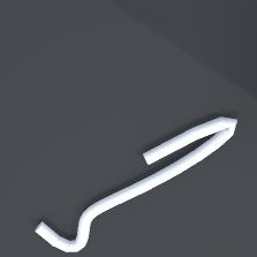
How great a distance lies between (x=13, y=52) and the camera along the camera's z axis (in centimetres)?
20.2

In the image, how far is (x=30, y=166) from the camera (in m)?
0.21

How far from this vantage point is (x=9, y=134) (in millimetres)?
211

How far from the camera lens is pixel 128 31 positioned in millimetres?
202
